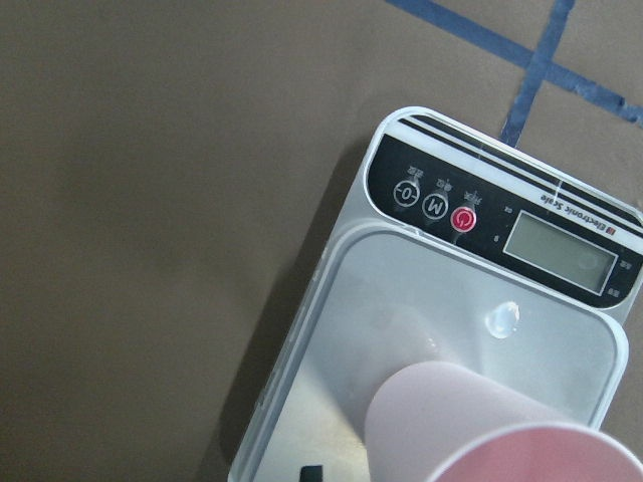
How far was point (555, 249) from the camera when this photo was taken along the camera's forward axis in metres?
0.219

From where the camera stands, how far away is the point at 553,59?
233mm

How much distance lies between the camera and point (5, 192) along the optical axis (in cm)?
21.3

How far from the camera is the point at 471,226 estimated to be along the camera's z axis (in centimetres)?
21.4

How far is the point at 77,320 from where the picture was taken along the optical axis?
221 mm

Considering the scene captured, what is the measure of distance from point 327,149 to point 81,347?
0.151 m

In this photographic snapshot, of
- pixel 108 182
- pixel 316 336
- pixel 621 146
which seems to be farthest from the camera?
pixel 621 146

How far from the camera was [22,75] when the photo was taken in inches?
8.27

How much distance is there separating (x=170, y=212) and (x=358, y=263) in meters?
0.093

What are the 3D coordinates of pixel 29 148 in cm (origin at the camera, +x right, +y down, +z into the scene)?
(-13.3, -4.4, 21.3)

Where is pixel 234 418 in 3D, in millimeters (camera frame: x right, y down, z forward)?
(-43, 86, 231)

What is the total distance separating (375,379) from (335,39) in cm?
15.8

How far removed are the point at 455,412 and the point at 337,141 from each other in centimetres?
13.2

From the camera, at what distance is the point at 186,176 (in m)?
0.220

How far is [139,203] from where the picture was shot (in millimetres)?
219

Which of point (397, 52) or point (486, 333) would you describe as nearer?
point (486, 333)

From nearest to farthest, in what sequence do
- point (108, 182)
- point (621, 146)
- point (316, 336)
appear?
point (316, 336) → point (108, 182) → point (621, 146)

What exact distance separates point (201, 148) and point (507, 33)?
0.160 m

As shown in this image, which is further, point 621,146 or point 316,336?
point 621,146

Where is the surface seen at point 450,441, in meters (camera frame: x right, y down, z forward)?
(0.038, 0.059, 0.139)

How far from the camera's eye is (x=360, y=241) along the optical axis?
7.71 inches

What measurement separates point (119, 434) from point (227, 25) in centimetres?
20.2

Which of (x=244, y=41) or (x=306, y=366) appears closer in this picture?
(x=306, y=366)
